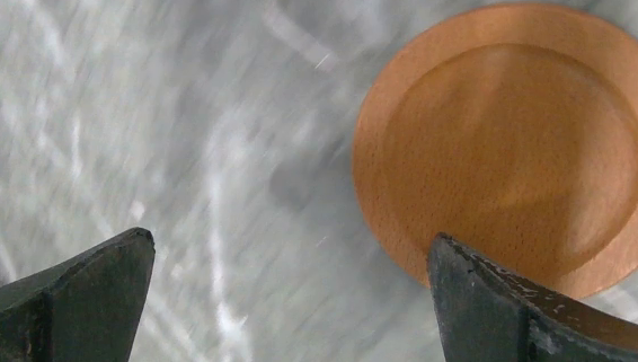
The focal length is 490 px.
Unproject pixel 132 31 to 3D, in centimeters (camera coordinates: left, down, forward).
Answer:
(7.0, -5.7, 18.1)

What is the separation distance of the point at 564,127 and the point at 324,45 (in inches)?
2.95

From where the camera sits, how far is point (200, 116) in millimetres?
181

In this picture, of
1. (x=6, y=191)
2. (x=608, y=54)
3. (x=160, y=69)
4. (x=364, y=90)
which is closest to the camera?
(x=608, y=54)

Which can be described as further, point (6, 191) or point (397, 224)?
point (6, 191)

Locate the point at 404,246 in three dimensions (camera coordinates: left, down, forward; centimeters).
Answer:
(-2.8, 2.1, 16.0)

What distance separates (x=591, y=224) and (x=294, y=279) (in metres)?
0.101

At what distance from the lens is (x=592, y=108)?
0.429ft

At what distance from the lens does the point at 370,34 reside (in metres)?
0.150

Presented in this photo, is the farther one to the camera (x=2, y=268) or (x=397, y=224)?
(x=2, y=268)

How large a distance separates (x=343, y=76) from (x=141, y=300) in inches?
3.61

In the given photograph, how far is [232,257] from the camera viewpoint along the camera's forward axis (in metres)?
0.193

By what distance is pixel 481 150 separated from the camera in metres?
0.144

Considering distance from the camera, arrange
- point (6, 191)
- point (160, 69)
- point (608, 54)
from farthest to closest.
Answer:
1. point (6, 191)
2. point (160, 69)
3. point (608, 54)

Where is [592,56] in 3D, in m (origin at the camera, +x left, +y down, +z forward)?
(-0.071, -0.032, 0.127)

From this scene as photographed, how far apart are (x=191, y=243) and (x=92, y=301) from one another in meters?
0.091

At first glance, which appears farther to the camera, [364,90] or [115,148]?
[115,148]

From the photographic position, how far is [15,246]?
24.2cm

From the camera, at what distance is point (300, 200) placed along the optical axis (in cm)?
17.5

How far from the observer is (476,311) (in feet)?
0.350

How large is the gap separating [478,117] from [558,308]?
0.224ft

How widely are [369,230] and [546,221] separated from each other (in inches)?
2.19

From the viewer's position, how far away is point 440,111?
14.5cm
